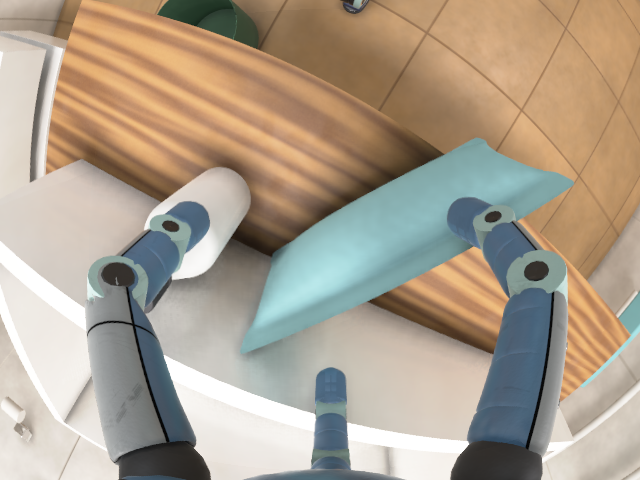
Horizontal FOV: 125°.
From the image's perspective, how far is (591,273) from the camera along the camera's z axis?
1.15 metres

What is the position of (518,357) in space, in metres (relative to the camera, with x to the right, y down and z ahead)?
(0.041, 0.024, 0.048)

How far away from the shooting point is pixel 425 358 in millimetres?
276

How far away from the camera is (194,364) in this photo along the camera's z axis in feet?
0.52

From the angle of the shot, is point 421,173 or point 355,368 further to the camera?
point 355,368

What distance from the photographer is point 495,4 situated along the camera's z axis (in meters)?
0.66

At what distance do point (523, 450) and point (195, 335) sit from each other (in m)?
0.19

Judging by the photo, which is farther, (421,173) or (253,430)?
(253,430)

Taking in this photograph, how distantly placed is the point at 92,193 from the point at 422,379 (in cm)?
36.0

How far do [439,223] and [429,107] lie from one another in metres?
0.90

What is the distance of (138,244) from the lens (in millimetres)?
79

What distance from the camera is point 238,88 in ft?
0.70

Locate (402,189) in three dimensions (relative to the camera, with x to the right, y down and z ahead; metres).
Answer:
(0.051, -0.031, 0.174)

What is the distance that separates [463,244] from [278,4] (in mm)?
990

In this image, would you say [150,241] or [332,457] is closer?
[150,241]

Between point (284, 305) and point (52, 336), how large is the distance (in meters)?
0.34

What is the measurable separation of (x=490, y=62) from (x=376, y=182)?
3.085 feet

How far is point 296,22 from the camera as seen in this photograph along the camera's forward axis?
0.76 metres

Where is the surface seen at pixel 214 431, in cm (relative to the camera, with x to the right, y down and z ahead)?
(-21.0, 38.1, 47.3)

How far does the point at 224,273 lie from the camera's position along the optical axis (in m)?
0.24

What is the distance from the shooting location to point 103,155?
0.24 m

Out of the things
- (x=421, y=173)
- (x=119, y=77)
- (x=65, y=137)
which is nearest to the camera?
(x=421, y=173)

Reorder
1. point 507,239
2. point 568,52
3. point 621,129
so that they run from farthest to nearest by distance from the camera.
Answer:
point 621,129, point 568,52, point 507,239
